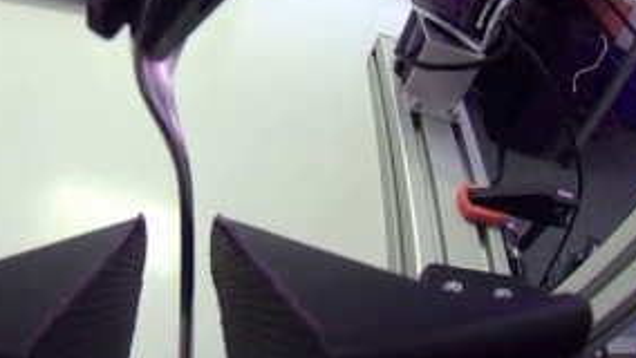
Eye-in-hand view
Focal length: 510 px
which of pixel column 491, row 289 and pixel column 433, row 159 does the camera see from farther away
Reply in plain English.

Pixel column 433, row 159 is the farther one.

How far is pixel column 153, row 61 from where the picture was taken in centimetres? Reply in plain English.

It's 7.3 centimetres away.

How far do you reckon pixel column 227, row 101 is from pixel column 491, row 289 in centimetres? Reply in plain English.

The distance is about 25.7 centimetres.

